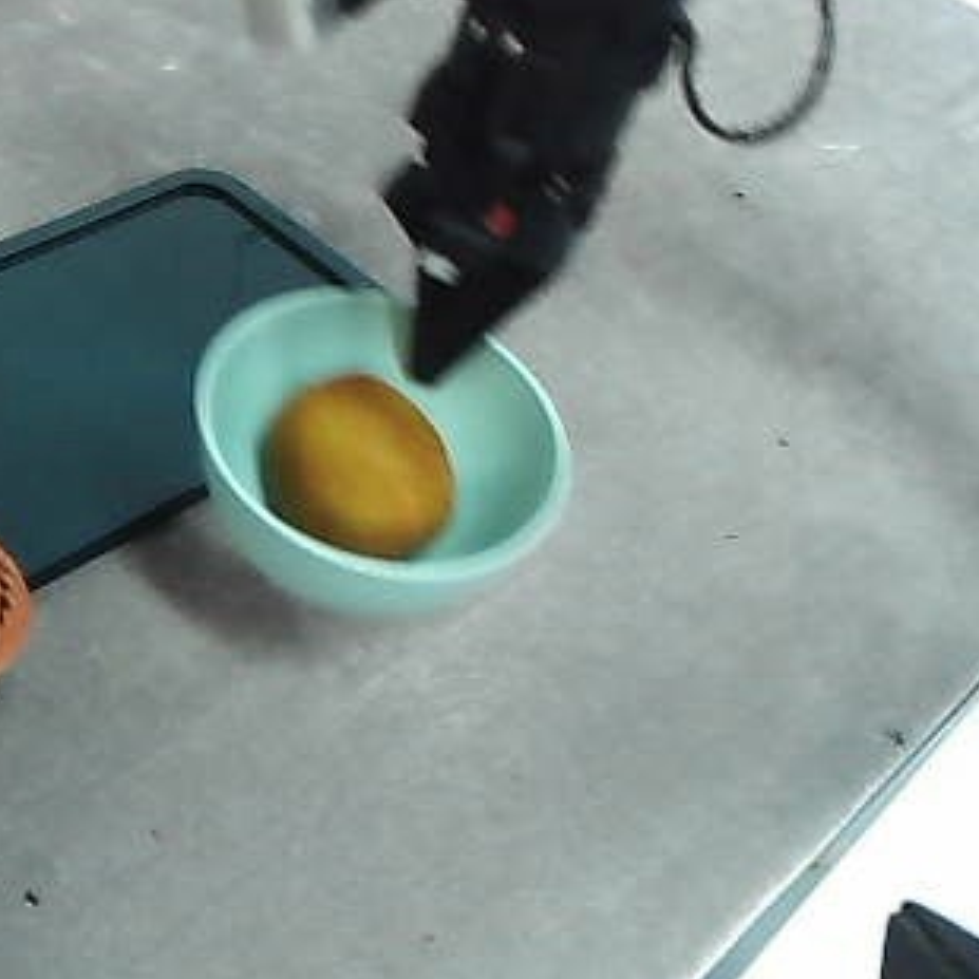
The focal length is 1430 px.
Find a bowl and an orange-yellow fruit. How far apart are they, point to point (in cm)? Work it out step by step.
Bowl: at (499, 426), depth: about 52.1 cm
Orange-yellow fruit: at (356, 467), depth: about 48.6 cm
Offset across the image: about 5.5 cm
Depth offset = 52.1 - 48.6 = 3.5 cm
Distance = sqrt(offset across the image^2 + depth offset^2) = sqrt(5.5^2 + 3.5^2) = 6.5 cm
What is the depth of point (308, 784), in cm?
47.6
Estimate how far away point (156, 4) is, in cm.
79.4
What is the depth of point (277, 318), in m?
0.509
